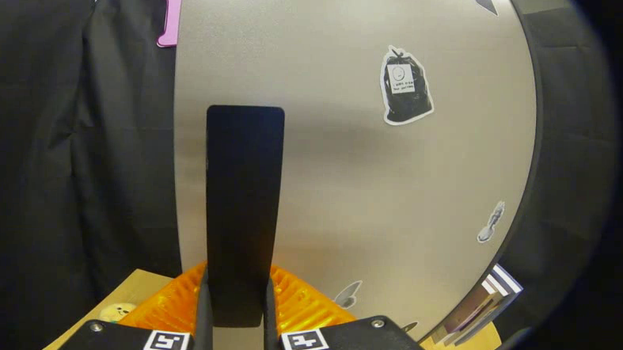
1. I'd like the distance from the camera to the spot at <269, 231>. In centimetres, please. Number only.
11.8
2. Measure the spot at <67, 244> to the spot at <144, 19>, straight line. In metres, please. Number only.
1.201
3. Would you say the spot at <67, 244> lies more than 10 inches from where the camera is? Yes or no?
yes
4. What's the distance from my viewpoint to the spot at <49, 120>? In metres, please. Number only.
0.589
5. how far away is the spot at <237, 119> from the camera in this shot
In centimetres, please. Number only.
10.0
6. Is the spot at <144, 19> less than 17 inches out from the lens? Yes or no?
no
